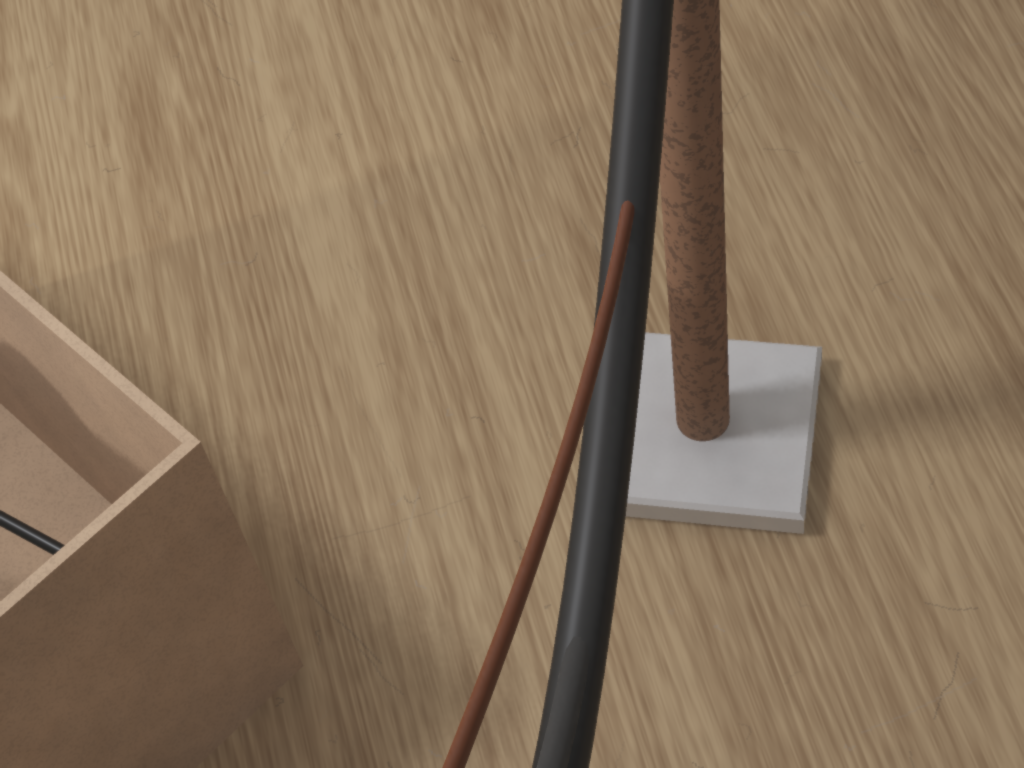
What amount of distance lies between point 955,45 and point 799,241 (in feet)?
0.450

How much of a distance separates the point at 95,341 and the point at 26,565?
0.116m

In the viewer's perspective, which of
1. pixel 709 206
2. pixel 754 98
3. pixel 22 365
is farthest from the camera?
pixel 754 98

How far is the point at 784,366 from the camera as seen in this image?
0.802 metres

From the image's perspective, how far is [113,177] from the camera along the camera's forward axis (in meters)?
0.920

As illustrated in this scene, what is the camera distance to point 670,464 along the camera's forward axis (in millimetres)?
782

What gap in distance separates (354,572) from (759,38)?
33.4cm

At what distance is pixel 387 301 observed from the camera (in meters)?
0.862

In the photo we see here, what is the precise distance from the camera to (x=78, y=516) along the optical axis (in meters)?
0.813

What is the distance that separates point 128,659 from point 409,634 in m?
0.138

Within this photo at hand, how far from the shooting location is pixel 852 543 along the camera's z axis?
2.526ft

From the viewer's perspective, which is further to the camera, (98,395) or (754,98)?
(754,98)

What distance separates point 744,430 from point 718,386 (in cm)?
3.8

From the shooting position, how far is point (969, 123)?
882 millimetres

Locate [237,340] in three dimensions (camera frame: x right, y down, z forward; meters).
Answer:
(-0.123, -0.019, 0.859)

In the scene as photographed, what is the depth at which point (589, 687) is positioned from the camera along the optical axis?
479 mm

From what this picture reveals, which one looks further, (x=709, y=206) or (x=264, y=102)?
(x=264, y=102)

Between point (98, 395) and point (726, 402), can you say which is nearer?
point (98, 395)

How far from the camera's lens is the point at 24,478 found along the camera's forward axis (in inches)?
32.53

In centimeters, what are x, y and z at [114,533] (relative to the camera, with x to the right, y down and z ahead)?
(-12.8, 4.8, 61.8)

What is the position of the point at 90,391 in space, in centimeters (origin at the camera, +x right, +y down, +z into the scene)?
(-14.9, 0.3, 68.0)

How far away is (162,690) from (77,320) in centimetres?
23.8

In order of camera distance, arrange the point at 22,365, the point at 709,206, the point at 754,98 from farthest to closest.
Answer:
1. the point at 754,98
2. the point at 22,365
3. the point at 709,206
